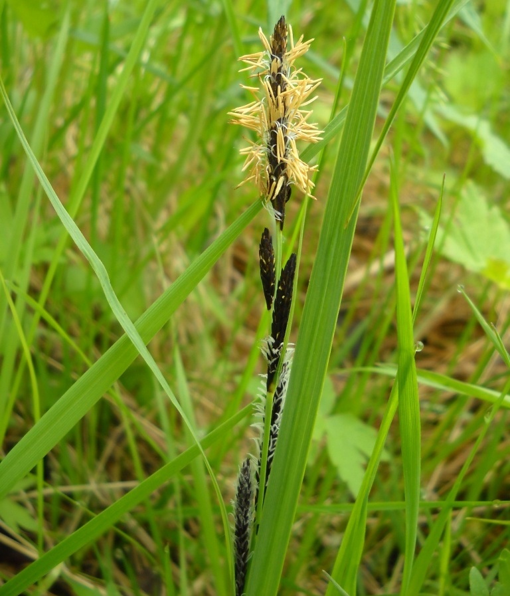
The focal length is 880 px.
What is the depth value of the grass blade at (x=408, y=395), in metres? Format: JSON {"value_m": 0.158}
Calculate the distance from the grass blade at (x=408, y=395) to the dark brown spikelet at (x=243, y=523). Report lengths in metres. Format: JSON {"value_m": 0.038}
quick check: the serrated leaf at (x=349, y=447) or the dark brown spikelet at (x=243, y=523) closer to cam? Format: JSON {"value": "dark brown spikelet"}
